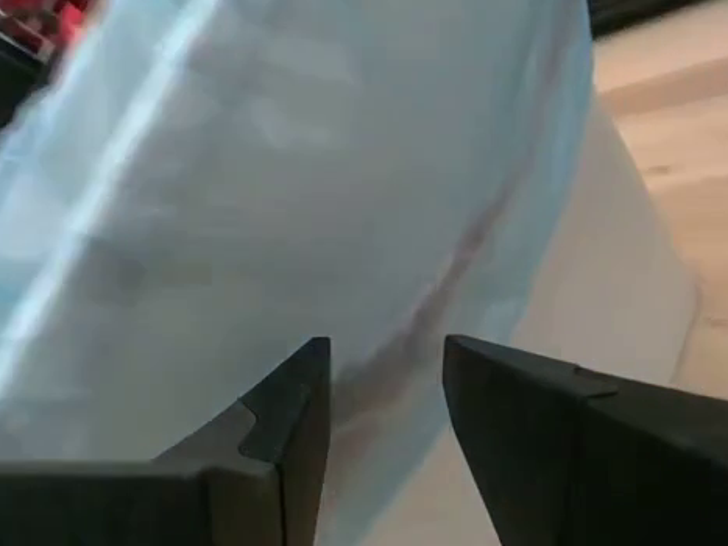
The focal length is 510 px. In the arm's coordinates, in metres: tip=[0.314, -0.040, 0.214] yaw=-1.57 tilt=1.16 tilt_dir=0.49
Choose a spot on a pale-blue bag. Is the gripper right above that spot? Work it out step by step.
Pale-blue bag: at (228, 219)
Spot straight below the gripper: (712, 486)
Error right in the picture ~ -0.001 m
Error up in the picture ~ 0.015 m
Picture right, in the arm's axes = (cos(yaw), sin(yaw)) = (cos(-1.57), sin(-1.57)) = (0.001, -1.000)
Picture up, in the arm's axes = (-sin(yaw), cos(yaw)) = (1.000, 0.001)
Move = error right * picture right + error up * picture up = -0.001 * (0.001, -1.000) + 0.015 * (1.000, 0.001) = (0.015, 0.001) m
Target = tip + move = (0.314, -0.040) + (0.015, 0.001) = (0.329, -0.039) m
Distance to move = sqrt(0.015**2 + 0.001**2) = 0.015 m
Lined up (within 0.02 m)? 0.015 < 0.02, so yes
